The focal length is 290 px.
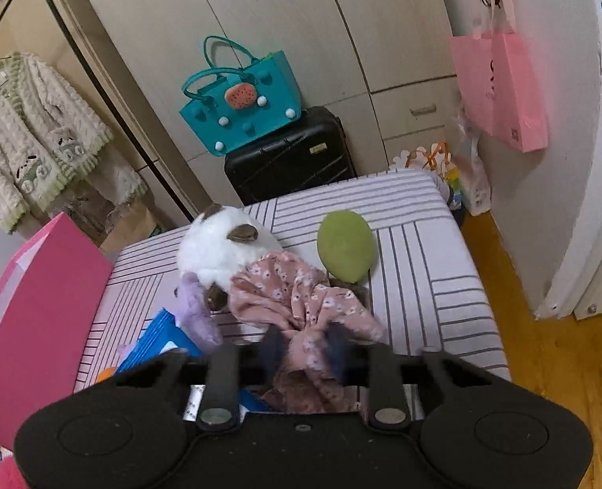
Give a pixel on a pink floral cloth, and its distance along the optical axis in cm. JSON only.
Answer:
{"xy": [290, 290], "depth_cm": 16.0}

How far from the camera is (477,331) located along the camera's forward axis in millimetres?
142

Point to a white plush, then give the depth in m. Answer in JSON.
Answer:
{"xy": [219, 248], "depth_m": 0.179}

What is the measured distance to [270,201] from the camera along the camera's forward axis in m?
0.31

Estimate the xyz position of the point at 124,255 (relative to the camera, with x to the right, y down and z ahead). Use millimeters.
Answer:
(-249, 11, 363)

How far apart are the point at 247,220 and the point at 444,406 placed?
0.16 metres

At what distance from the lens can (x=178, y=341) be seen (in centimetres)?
14.6

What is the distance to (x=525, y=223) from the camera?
0.69 m

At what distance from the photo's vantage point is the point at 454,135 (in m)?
0.89

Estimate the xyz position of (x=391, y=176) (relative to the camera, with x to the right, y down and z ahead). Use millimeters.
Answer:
(87, -67, 269)

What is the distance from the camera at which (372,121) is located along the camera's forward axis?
954mm

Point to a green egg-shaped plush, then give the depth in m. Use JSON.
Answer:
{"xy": [343, 245], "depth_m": 0.186}

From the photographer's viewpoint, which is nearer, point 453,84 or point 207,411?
point 207,411

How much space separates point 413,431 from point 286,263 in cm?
12.5

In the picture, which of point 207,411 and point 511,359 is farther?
point 511,359

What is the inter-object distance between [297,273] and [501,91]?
0.66 meters

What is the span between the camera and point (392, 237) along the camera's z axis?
0.21 meters

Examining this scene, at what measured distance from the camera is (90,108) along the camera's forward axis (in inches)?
33.04

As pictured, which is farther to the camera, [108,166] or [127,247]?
[108,166]

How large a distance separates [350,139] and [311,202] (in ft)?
2.67
